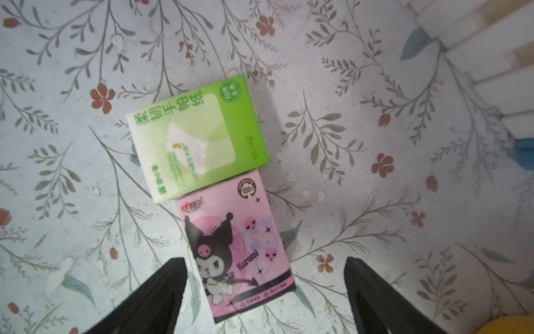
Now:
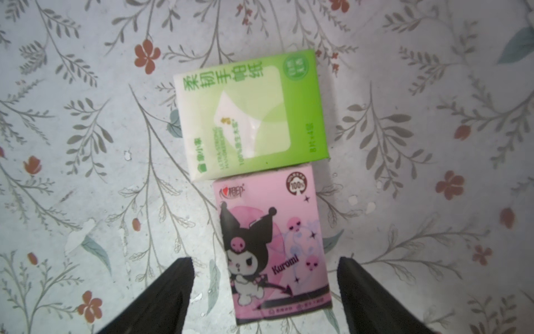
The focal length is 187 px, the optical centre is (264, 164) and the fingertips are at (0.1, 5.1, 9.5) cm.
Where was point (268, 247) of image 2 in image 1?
[231, 247]
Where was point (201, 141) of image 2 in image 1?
[158, 167]
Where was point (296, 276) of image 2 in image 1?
[258, 268]
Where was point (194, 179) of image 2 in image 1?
[158, 201]
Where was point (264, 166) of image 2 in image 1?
[217, 178]
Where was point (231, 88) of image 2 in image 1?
[177, 118]
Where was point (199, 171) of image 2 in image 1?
[160, 194]
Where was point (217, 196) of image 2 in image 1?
[180, 212]
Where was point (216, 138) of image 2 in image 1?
[171, 162]
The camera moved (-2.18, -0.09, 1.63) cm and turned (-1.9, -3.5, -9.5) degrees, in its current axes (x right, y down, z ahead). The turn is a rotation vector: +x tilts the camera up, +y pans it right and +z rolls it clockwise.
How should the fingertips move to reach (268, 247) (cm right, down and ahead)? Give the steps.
Match in image 1: (231, 247)
Lens distortion: small
Corrected for the turn = (231, 247) rotated by (1.9, 3.5, 9.5) degrees = (231, 233)
Parallax in x = 231 − 268 = -37 px
Pixels from centre = 231 − 264 = -33 px
Depth = (focal length × move right − pixels from centre × move ahead) ÷ parallax = (187 × (-2.18) − (-33) × 1.63) ÷ (-37) = (-407.66 − (-53.79)) ÷ (-37) = -353.87 ÷ (-37) = 9.6 cm
Right of the camera ≈ 0.2 cm
Down from the camera ≈ 4.0 cm
Offset = (right, down, depth) − fingertips = (0.2, 4.0, 9.6) − (0.1, 5.1, 9.5) = (0.1, -1.1, 0.1) cm
Between the fingers? maybe
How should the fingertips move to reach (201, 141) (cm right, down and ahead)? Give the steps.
Match in image 1: (158, 167)
Lens distortion: small
Corrected for the turn = (158, 167) rotated by (1.9, 3.5, 9.5) degrees = (174, 145)
Parallax in x = 174 − 201 = -27 px
Pixels from centre = 174 − 264 = -90 px
Depth = (focal length × move right − pixels from centre × move ahead) ÷ parallax = (187 × (-2.18) − (-90) × 1.63) ÷ (-27) = (-407.66 − (-146.7)) ÷ (-27) = -260.96 ÷ (-27) = 9.7 cm
Right of the camera = (x − centre x) × depth ÷ focal length = (201 − 264) × 9.7 ÷ 187 = -3.3 cm
Down from the camera = (y − centre y) × depth ÷ focal length = (141 − 164) × 9.7 ÷ 187 = -1.2 cm
Offset = (right, down, depth) − fingertips = (-3.3, -1.2, 9.7) − (0.1, 5.1, 9.5) = (-3.4, -6.3, 0.2) cm
Between the fingers? no
